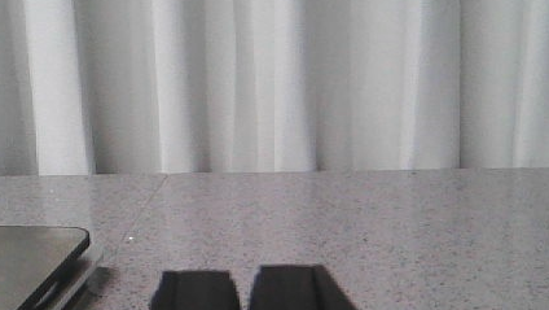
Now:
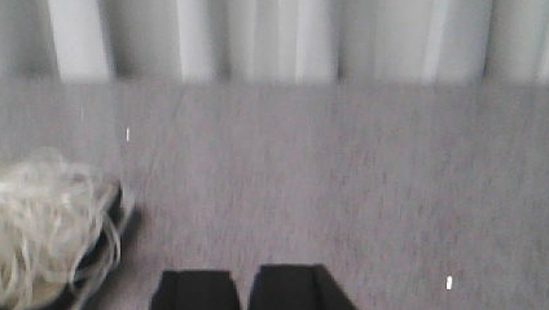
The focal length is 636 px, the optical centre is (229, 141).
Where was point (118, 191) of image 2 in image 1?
[85, 237]
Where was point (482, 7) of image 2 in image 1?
[450, 95]
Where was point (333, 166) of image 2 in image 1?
[312, 231]
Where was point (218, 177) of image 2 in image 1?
[193, 242]
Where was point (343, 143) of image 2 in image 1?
[323, 214]
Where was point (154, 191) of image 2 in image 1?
[126, 255]
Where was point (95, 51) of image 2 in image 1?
[75, 147]
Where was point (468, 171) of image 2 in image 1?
[450, 232]
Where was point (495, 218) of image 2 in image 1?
[482, 266]
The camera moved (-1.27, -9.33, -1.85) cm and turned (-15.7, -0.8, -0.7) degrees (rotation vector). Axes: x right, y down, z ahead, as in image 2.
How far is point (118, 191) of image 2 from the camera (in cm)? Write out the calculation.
Match in image 1: (85, 237)
Lens distortion: small
Without the rotation = (85, 237) rotated by (15.7, 0.8, 0.7) degrees = (95, 60)
Parallax in y = 60 − 191 = -131 px
Pixels from centre = 60 − 141 = -81 px
Depth = (focal length × move down − pixels from centre × move ahead) / parallax = (636 × (-9.33) − (-81) × (-1.85)) / (-131) = (-5933.88 − 149.85) / (-131) = -6083.73 / (-131) = 46.4 cm
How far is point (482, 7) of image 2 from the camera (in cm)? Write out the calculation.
Match in image 1: (450, 95)
Lens distortion: small
Without the rotation = (450, 95) rotated by (15.7, 0.8, 0.7) degrees = (475, -86)
Parallax in y = -86 − 7 = -93 px
Pixels from centre = -86 − 141 = -227 px
Depth = (focal length × move down − pixels from centre × move ahead) / parallax = (636 × (-9.33) − (-227) × (-1.85)) / (-93) = (-5933.88 − 419.95) / (-93) = -6353.83 / (-93) = 68.3 cm
